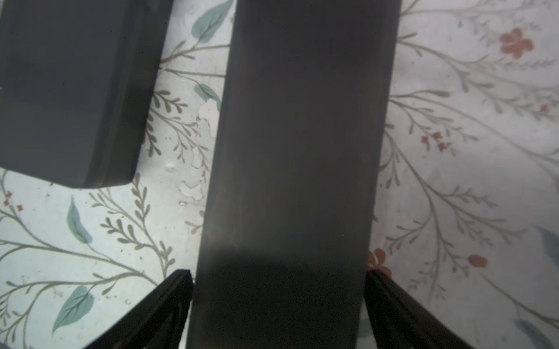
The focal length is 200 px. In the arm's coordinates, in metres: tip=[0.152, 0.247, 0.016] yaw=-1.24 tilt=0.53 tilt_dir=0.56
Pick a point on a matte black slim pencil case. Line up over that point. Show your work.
Matte black slim pencil case: at (80, 51)
Spot straight below the gripper: (280, 275)
Error right in the picture ≈ -0.093 m
Error up in the picture ≈ 0.104 m
Picture right, in the arm's axes = (cos(yaw), sin(yaw)) = (cos(-1.24), sin(-1.24)) = (0.325, -0.946)
Picture up, in the arm's axes = (-sin(yaw), cos(yaw)) = (0.946, 0.325)
Move = error right · picture right + error up · picture up = -0.093 · (0.325, -0.946) + 0.104 · (0.946, 0.325) = (0.068, 0.122) m
New position = tip + move = (0.152, 0.247) + (0.068, 0.122) = (0.220, 0.369) m
Length of the move = √(0.068² + 0.122²) = 0.140 m
Lined up before the move (within 0.02 m)? 0.140 ≥ 0.02, so no
